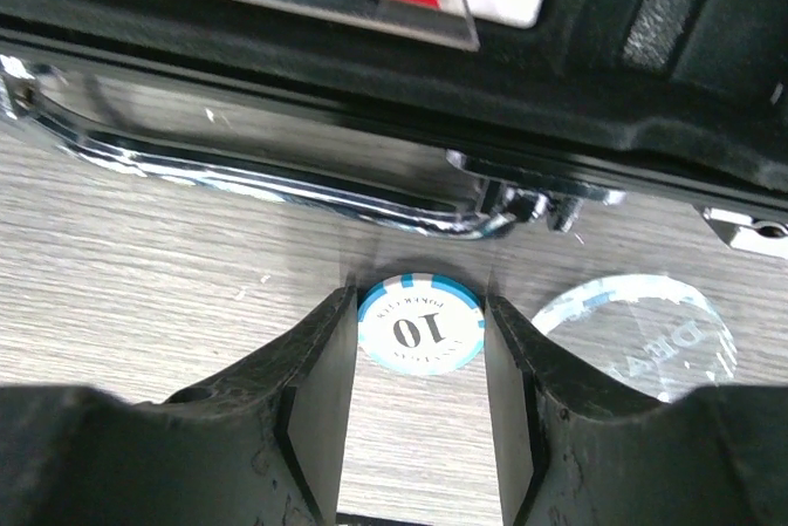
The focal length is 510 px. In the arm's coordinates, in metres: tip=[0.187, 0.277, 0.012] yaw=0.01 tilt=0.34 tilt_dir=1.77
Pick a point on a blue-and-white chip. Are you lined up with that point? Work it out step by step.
Blue-and-white chip: at (422, 326)
Spot straight below the gripper: (419, 303)
Offset right in the picture: about 0.001 m
Offset up in the picture: about -0.006 m
Picture right, in the arm's axes = (cos(yaw), sin(yaw)) = (cos(0.01), sin(0.01)) = (1.000, 0.010)
Picture up, in the arm's axes = (-sin(yaw), cos(yaw)) = (-0.010, 1.000)
Move = offset right * picture right + offset up * picture up = 0.001 * (1.000, 0.010) + (-0.006) * (-0.010, 1.000) = (0.001, -0.006) m
New position = tip + move = (0.187, 0.277) + (0.001, -0.006) = (0.188, 0.271) m
Length of the move = sqrt(0.001^2 + (-0.006)^2) = 0.006 m
Lined up (within 0.02 m)? 0.006 < 0.02, so yes
